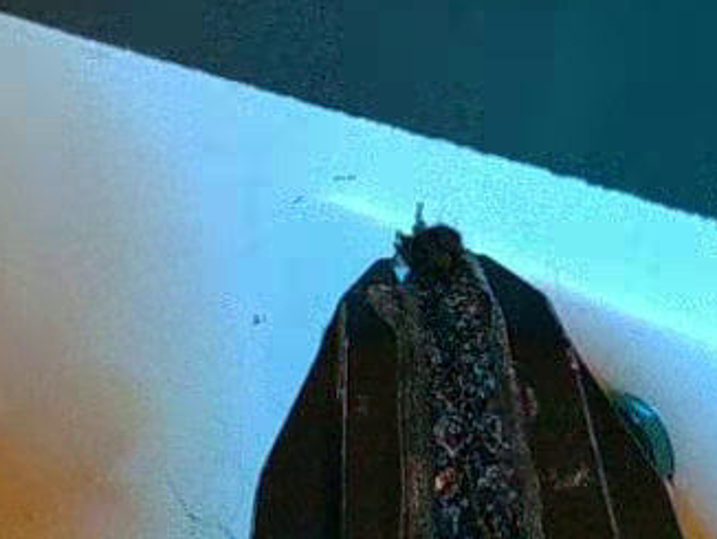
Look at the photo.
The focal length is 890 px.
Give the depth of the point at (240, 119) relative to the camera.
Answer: Close to 18.0 centimeters.
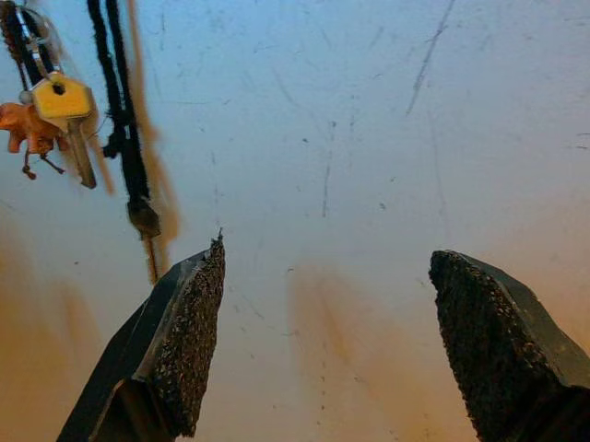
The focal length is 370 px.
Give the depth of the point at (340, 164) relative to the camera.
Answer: Close to 15.0 centimeters.
